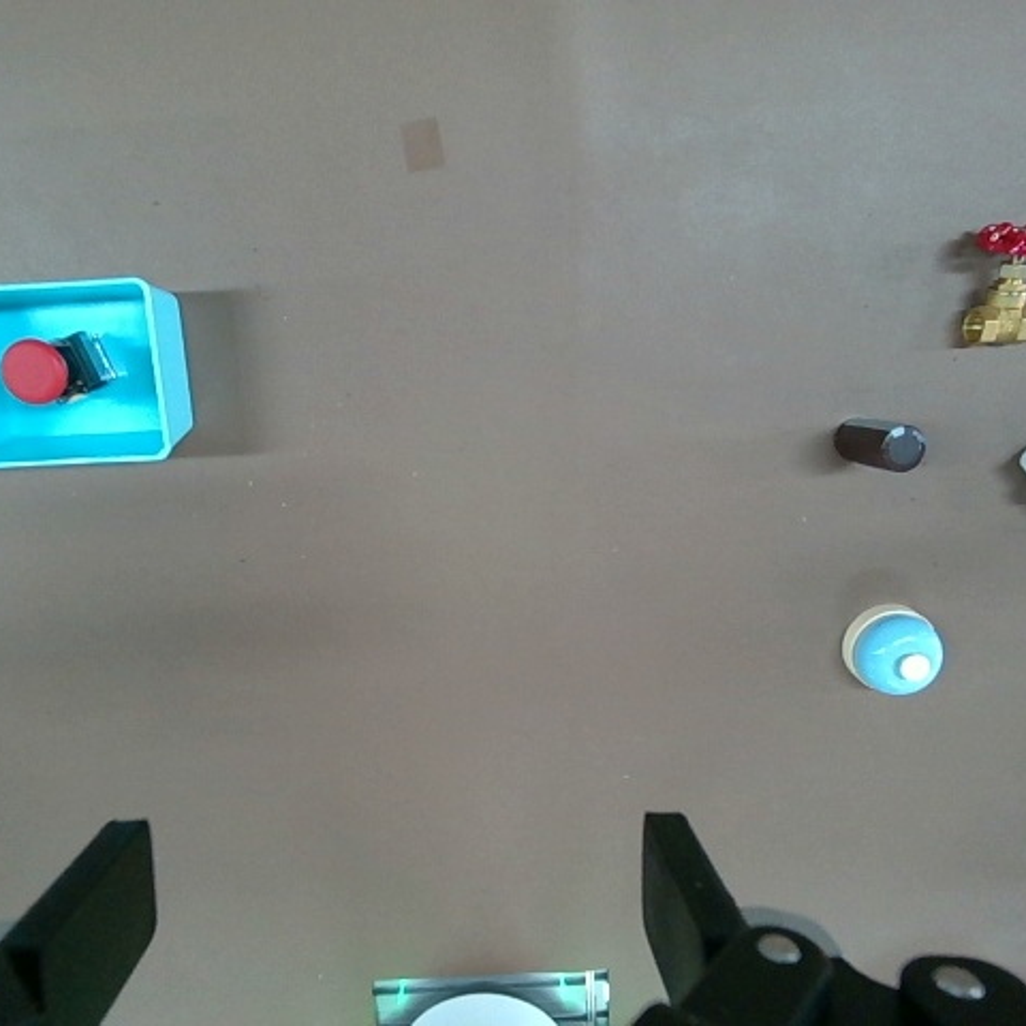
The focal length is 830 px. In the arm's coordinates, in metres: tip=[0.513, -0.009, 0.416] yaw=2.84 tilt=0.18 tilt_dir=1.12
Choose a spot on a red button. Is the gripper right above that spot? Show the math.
Red button: pixel (33, 364)
Going straight down, the gripper lands at: (455, 452)
Offset right in the picture ≈ -0.245 m
Offset up in the picture ≈ 0.071 m
Picture right, in the arm's axes = (cos(yaw), sin(yaw)) = (cos(2.84), sin(2.84)) = (-0.955, 0.297)
Picture up, in the arm's axes = (-sin(yaw), cos(yaw)) = (-0.297, -0.955)
Move = offset right × picture right + offset up × picture up = -0.245 × (-0.955, 0.297) + 0.071 × (-0.297, -0.955) = (0.213, -0.141) m
Goal = tip + move = (0.513, -0.009) + (0.213, -0.141) = (0.726, -0.150) m
Length of the move = √(0.213² + (-0.141)²) = 0.255 m
Lined up (within 0.02 m)? 0.255 ≥ 0.02, so no
